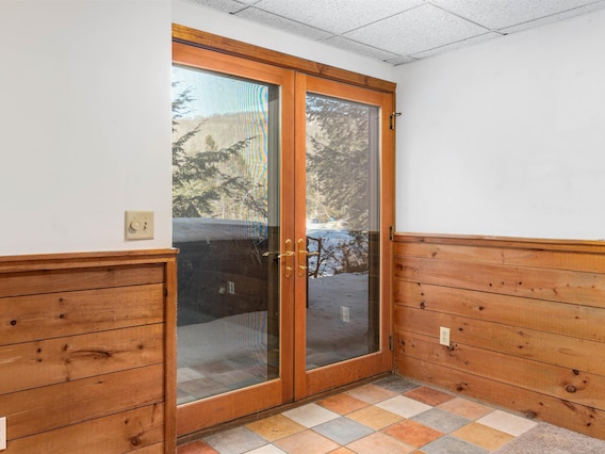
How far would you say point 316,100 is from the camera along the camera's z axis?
3.26 meters

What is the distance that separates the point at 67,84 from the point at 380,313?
2599 millimetres

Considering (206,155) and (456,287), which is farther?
(456,287)

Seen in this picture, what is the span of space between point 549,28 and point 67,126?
272 centimetres

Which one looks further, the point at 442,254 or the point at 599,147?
the point at 442,254

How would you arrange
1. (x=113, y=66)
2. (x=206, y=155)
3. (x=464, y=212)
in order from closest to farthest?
(x=113, y=66) → (x=206, y=155) → (x=464, y=212)

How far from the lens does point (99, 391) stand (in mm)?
2099

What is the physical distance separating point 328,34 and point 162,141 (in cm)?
139

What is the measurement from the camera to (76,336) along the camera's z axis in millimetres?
2034

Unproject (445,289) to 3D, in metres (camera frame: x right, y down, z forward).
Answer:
(1.00, 0.43, 3.44)

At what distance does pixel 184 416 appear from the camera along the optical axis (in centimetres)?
261

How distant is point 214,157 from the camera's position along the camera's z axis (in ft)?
8.97

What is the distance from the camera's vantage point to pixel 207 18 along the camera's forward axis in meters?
2.64

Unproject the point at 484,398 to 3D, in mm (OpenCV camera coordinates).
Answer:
(1192, 1124, 3260)

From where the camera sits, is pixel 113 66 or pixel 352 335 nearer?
pixel 113 66

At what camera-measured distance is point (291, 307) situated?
10.2 feet

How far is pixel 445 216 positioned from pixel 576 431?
1.49 meters

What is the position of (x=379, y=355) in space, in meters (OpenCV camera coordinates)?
(0.57, 0.96, 3.67)

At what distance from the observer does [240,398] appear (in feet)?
9.33

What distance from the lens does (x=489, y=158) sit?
10.6ft

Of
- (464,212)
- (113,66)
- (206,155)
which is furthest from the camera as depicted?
(464,212)

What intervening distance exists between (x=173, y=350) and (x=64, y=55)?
4.50ft

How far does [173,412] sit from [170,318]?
45 cm
